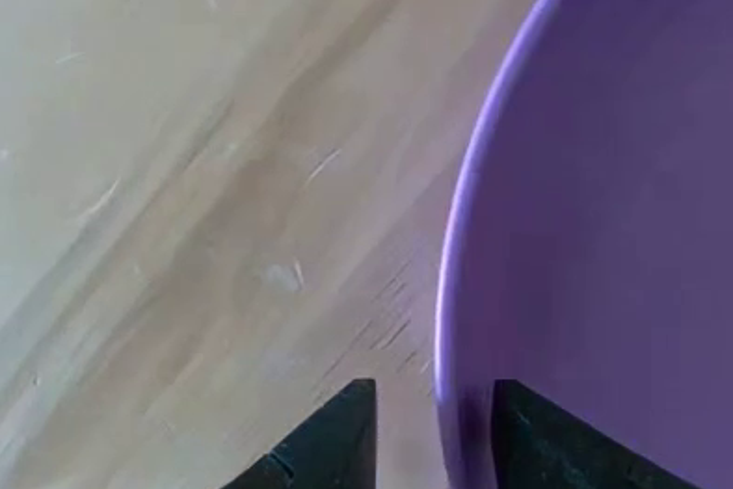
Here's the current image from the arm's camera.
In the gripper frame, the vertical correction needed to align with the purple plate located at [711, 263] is 2.1 cm up.
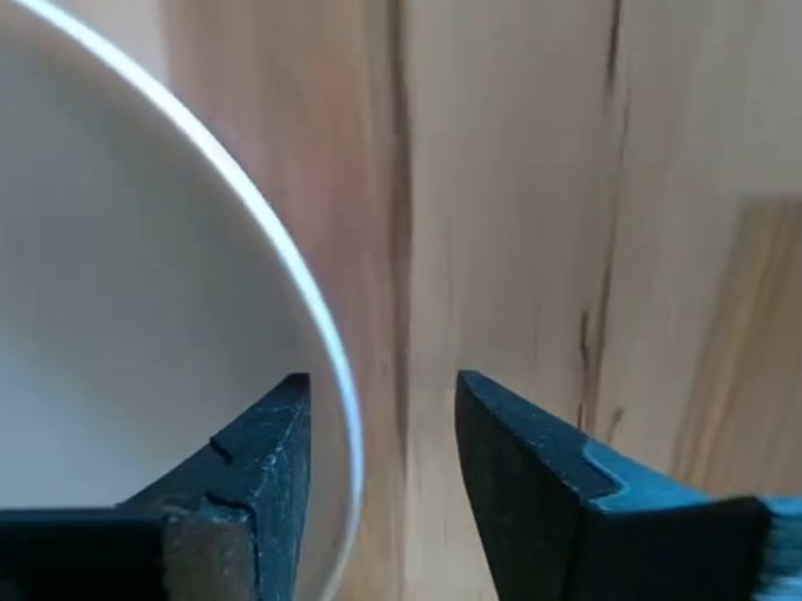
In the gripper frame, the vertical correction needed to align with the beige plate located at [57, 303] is 1.3 cm up.
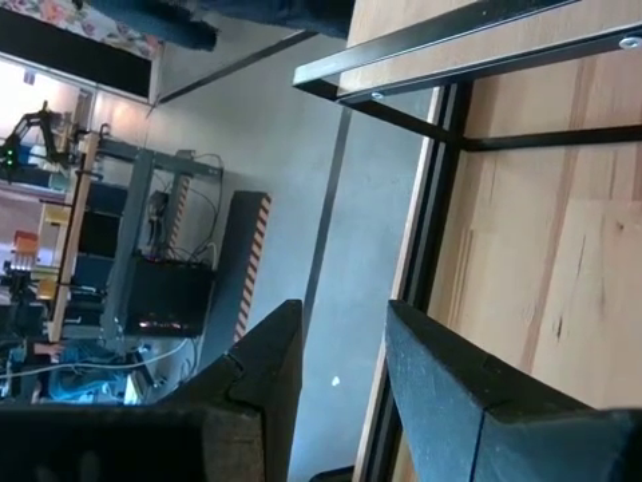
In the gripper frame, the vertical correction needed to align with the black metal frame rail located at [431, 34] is 7.6 cm up.
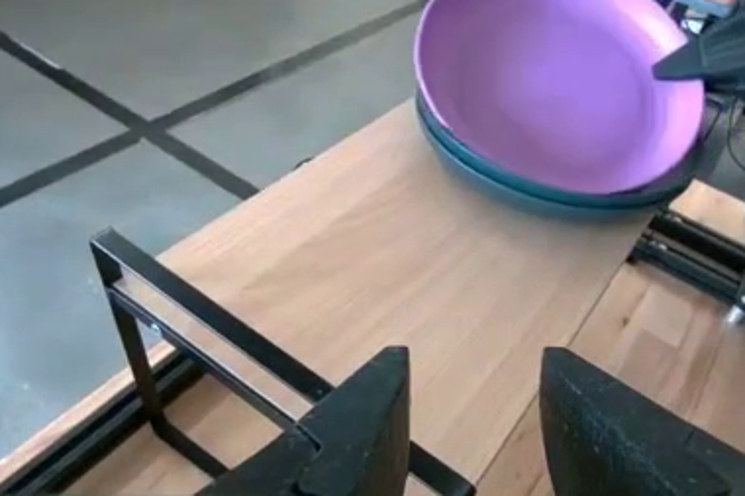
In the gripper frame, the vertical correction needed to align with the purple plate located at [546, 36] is 5.5 cm up.
